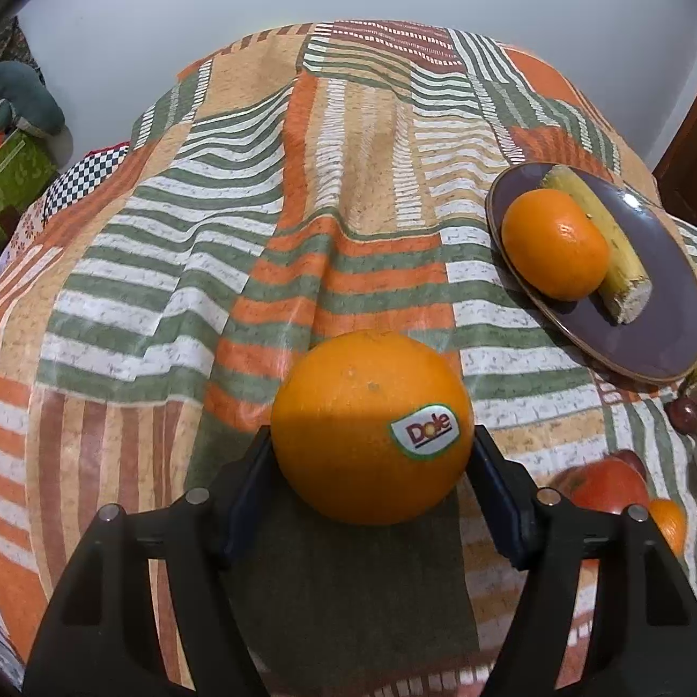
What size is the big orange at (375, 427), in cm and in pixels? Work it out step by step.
Real size ≈ 6.1 cm
Opposite edges: (271, 421), (472, 434)
Apparent size = sqrt((472 - 271)^2 + (434 - 421)^2) = 201 px
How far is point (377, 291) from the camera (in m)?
0.162
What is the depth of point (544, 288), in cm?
14.6
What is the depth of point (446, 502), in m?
0.118
